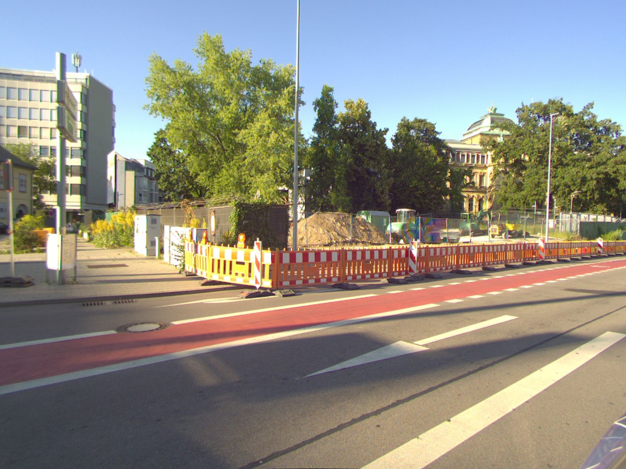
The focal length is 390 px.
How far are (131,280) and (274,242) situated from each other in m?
6.76

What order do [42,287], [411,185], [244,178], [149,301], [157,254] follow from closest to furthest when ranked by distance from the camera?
[149,301] → [42,287] → [157,254] → [244,178] → [411,185]

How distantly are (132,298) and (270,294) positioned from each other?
3.19m

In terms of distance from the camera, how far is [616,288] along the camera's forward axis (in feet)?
34.5

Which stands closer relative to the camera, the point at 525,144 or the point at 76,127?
the point at 76,127

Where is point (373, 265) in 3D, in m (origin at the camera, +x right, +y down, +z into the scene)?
(2.44, 1.20, 15.52)

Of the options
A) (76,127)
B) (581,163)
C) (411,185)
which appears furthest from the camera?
(581,163)

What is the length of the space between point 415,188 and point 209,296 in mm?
46261

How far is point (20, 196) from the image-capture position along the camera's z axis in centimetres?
5579

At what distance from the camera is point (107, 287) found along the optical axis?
9.78 metres

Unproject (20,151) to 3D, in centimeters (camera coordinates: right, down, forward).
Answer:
(-4625, -1269, 6160)

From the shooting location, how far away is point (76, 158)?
230 ft

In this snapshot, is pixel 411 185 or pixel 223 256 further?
pixel 411 185

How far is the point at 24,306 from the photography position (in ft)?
25.5

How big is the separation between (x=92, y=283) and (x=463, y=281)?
35.0ft

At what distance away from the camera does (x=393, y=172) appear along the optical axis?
51.0m

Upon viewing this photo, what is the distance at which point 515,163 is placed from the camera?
239 ft

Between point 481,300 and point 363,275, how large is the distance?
12.3ft

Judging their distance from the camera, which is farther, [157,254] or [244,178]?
[244,178]

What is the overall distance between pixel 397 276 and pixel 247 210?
641cm

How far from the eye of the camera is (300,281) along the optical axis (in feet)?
33.5

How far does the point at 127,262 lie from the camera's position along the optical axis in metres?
14.9

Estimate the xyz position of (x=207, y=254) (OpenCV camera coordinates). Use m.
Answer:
(-2.93, 0.53, 10.75)
